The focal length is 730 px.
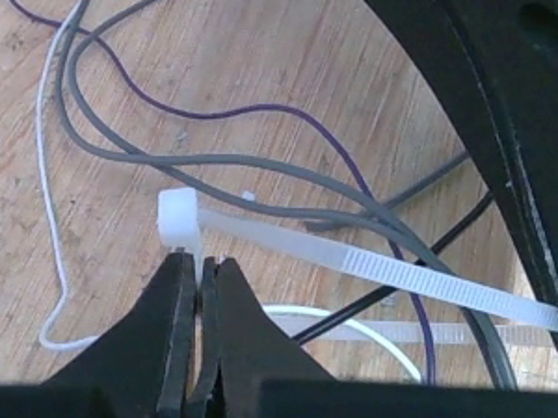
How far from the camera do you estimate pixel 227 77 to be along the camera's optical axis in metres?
0.256

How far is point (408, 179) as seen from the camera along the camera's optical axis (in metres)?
0.229

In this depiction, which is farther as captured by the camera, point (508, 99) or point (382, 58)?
point (382, 58)

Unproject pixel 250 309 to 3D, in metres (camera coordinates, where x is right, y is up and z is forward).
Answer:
(-0.005, -0.015, 0.110)

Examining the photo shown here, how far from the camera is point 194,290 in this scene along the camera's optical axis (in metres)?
0.120

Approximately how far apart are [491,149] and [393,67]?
11.6cm

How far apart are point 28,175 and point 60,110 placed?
27mm

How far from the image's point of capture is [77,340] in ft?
0.748

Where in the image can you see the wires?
(159,99)

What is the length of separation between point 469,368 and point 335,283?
4.4 centimetres

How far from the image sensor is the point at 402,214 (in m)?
0.225

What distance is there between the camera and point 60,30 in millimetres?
275

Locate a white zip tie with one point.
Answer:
[382,270]

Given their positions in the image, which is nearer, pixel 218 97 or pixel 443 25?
pixel 443 25

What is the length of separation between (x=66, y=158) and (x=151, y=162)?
2.04 inches

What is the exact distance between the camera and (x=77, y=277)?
0.237 metres

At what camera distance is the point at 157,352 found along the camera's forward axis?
0.092m

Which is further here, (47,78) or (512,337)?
(47,78)

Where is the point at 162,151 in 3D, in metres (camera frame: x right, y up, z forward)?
(-0.041, 0.020, 0.250)
